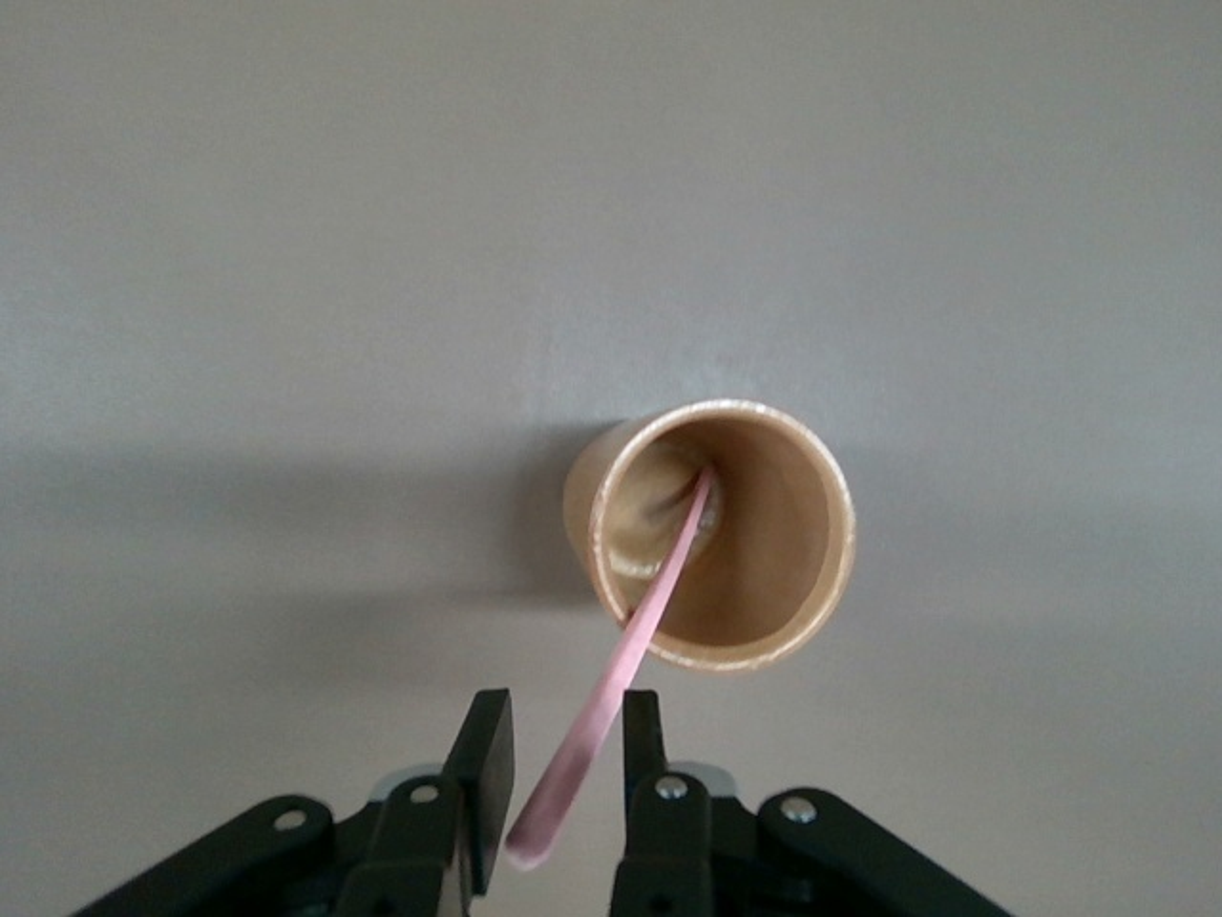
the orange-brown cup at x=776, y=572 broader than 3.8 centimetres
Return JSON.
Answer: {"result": true}
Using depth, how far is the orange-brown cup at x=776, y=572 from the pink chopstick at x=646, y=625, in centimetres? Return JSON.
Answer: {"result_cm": 7.7}
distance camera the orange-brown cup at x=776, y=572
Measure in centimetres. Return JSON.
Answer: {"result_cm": 25.1}
